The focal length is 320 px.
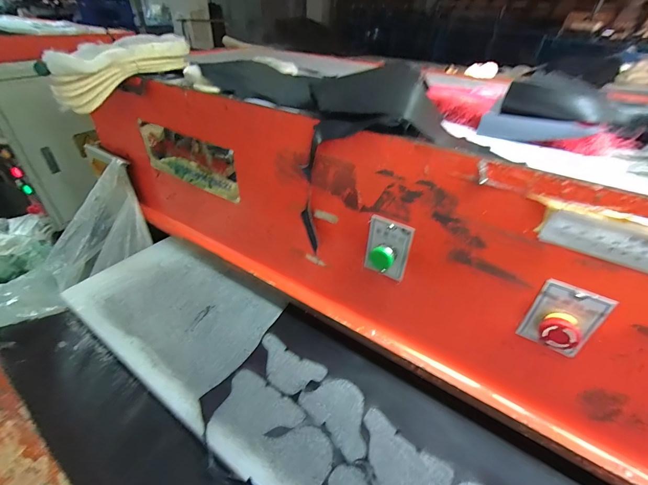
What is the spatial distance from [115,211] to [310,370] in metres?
0.596

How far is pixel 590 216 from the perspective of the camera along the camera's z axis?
0.963 feet

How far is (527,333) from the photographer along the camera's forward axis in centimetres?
38.5

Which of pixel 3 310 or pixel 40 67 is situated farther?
pixel 3 310

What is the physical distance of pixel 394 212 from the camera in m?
0.417

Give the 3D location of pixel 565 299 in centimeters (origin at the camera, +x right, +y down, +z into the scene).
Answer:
(26.3, 6.2, 34.3)

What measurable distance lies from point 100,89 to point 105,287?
0.390 meters

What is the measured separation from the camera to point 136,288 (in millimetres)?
681

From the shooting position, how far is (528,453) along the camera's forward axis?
0.482 m

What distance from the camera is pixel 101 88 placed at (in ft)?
1.764

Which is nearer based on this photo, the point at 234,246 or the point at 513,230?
the point at 513,230

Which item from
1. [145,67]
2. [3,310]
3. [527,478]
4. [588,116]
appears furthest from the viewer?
[3,310]

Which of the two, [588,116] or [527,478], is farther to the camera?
[527,478]

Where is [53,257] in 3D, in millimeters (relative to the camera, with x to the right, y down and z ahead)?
(-648, 36, 758)

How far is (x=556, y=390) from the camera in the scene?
0.400 metres

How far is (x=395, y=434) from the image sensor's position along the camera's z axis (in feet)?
1.554

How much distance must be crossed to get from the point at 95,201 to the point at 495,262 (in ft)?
2.706

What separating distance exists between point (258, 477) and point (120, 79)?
67.4cm

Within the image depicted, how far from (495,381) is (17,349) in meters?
0.776

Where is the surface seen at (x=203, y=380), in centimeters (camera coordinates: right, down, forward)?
(-20.1, 23.0, 52.8)

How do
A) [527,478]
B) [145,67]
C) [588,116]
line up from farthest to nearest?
[145,67] > [527,478] > [588,116]

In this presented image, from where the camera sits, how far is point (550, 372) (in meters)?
0.397

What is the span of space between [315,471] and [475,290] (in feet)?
1.071
